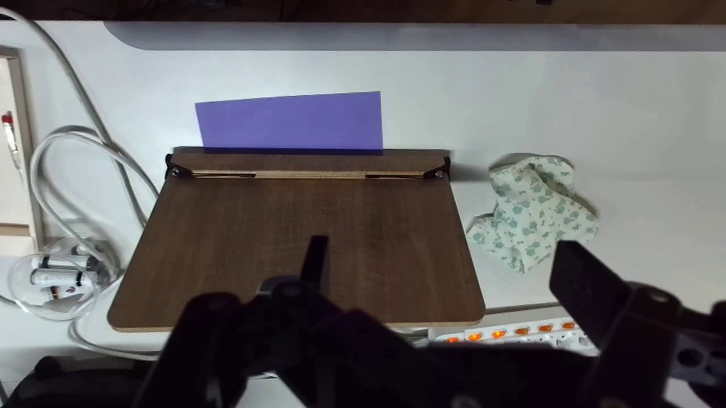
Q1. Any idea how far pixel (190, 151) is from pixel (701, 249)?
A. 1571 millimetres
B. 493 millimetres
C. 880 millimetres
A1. C. 880 millimetres

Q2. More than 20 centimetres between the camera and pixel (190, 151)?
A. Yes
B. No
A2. A. Yes

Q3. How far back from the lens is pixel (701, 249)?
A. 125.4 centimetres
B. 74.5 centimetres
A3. B. 74.5 centimetres

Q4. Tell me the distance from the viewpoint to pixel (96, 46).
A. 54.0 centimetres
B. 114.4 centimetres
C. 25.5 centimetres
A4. A. 54.0 centimetres

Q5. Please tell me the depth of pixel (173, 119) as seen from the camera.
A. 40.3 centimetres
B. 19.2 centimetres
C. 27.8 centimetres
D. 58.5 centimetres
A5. D. 58.5 centimetres

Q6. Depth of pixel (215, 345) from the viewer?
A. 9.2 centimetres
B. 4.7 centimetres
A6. A. 9.2 centimetres

